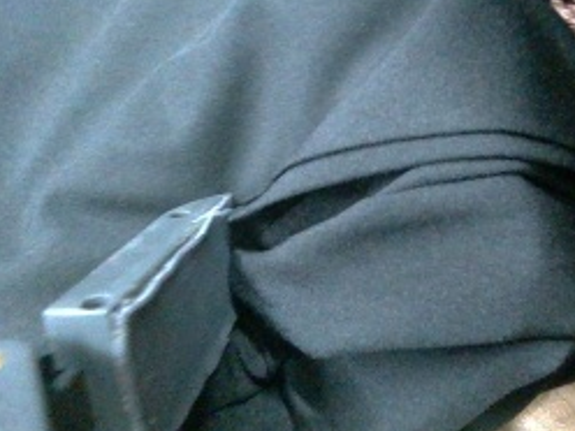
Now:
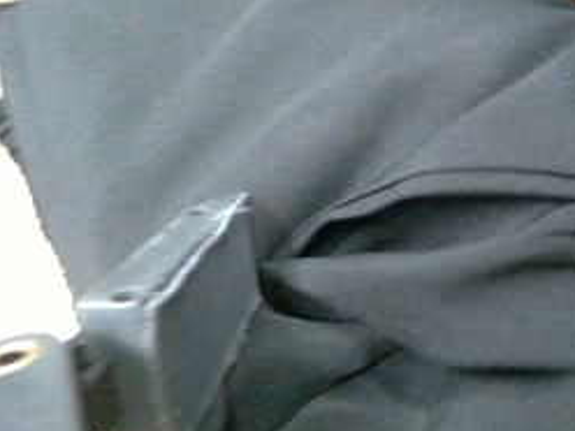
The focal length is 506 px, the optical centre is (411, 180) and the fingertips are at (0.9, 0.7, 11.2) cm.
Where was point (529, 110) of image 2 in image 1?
[429, 72]
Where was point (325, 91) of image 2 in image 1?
[204, 49]
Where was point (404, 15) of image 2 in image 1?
out of view
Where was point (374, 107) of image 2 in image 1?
[253, 69]
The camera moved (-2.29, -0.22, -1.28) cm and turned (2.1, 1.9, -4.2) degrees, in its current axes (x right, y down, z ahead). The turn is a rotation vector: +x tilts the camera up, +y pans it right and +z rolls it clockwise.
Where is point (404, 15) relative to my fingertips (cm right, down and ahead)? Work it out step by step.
In image 1: out of view, so can't triangulate
Estimated depth ≈ 10.5 cm
Right of the camera = (x - centre x) × depth / focal length = (404 - 411) × 10.5 / 506 = -0.1 cm
Down from the camera = (y - centre y) × depth / focal length = (15 - 180) × 10.5 / 506 = -3.4 cm
From the fingertips = (right, down, depth) - fingertips = (-0.1, -3.4, 10.5) - (0.9, 0.7, 11.2) = (-1.0, -4.1, -0.7) cm
Between the fingers? no
